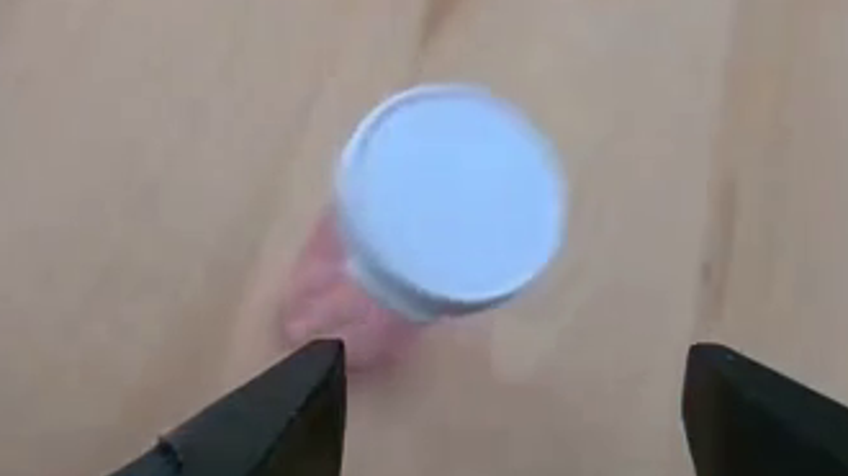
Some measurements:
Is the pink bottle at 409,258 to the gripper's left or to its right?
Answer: left
